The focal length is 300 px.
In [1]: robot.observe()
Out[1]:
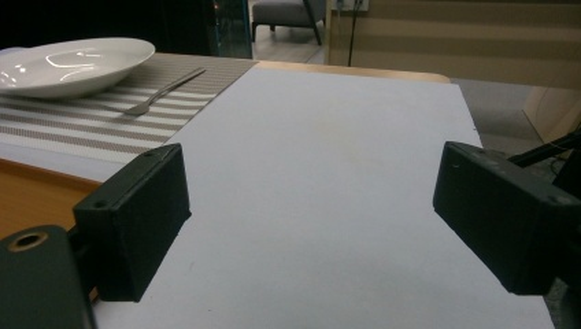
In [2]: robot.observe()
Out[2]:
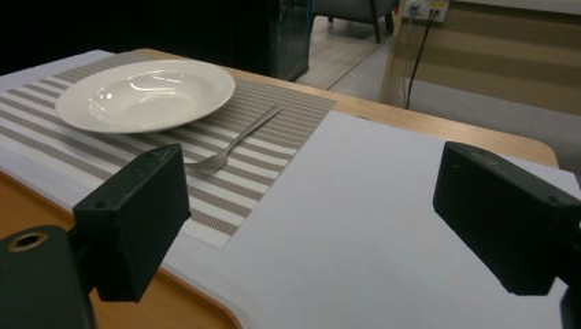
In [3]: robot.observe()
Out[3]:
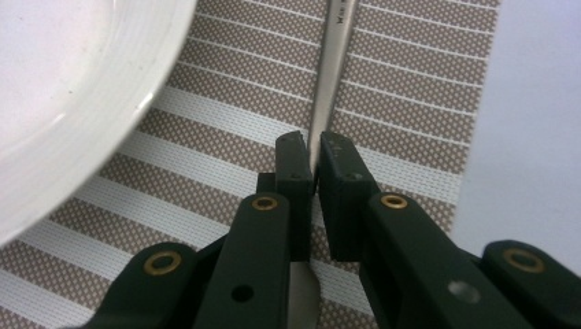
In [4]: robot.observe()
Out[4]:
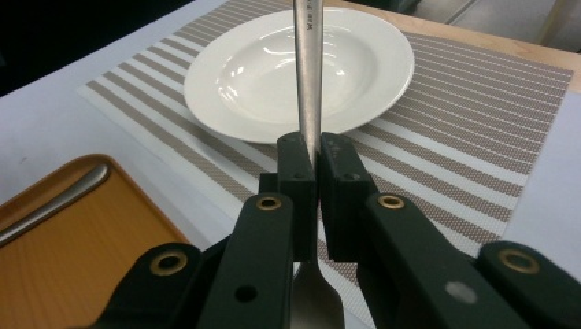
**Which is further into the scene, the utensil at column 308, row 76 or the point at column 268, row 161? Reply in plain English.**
That's the point at column 268, row 161.

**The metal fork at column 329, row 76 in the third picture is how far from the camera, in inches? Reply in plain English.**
Looks like 4.4 inches.

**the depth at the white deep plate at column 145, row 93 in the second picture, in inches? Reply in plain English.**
About 16.9 inches from the camera.

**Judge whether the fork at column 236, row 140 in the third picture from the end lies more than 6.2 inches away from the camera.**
Yes.

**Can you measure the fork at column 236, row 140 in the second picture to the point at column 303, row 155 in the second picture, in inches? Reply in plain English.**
Somewhere around 3.2 inches.

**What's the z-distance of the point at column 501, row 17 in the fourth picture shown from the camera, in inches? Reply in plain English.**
It's about 64.2 inches away.

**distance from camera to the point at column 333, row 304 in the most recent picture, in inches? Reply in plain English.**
The depth is 3.8 inches.

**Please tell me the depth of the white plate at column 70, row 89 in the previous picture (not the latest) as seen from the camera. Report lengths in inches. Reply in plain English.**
4.8 inches from the camera.

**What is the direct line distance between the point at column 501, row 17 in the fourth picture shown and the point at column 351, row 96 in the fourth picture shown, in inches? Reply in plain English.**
Around 75.3 inches.

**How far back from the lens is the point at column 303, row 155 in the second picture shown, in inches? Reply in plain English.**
I'd estimate 13.4 inches.

